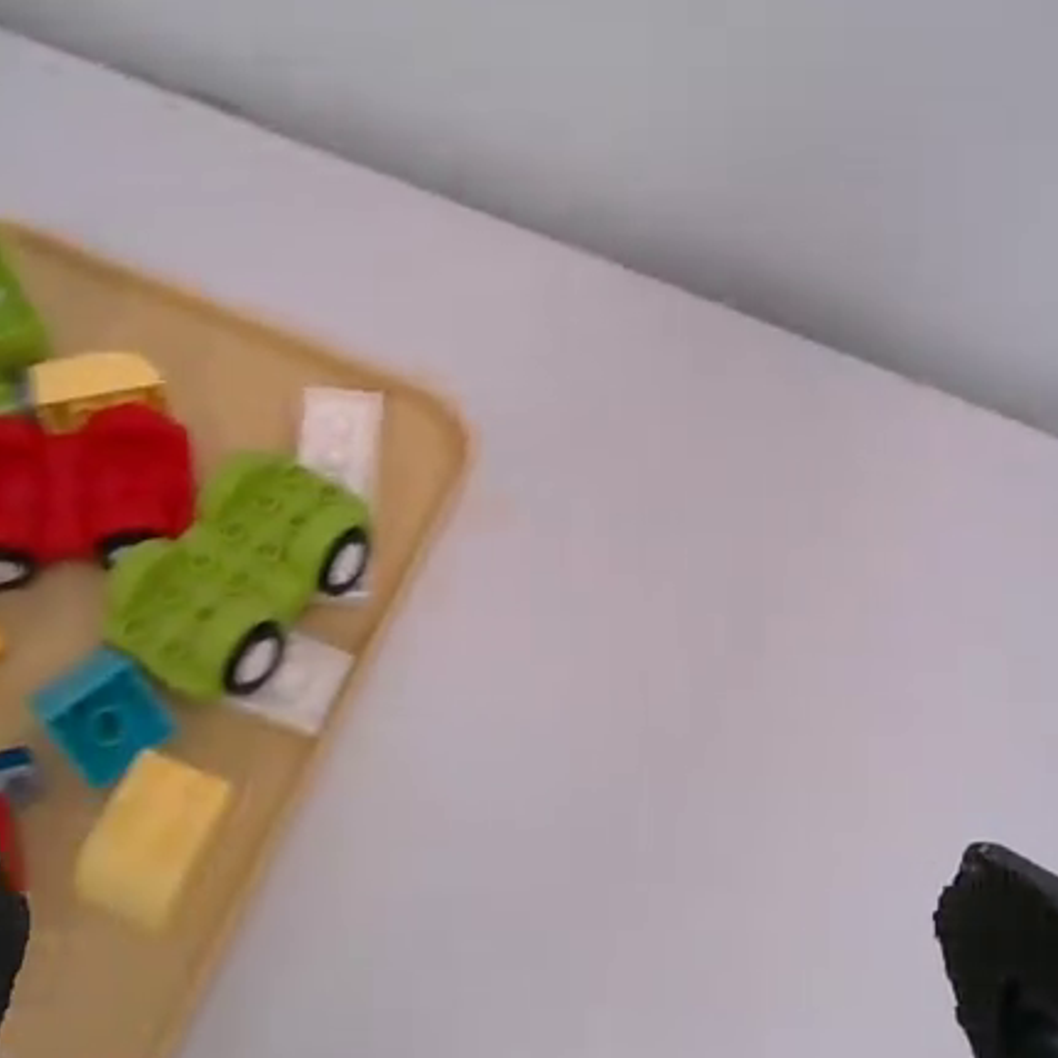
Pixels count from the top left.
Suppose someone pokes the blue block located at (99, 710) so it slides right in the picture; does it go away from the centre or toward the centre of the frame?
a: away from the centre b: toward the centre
b
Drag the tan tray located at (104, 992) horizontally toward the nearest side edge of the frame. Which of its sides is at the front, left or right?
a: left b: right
a
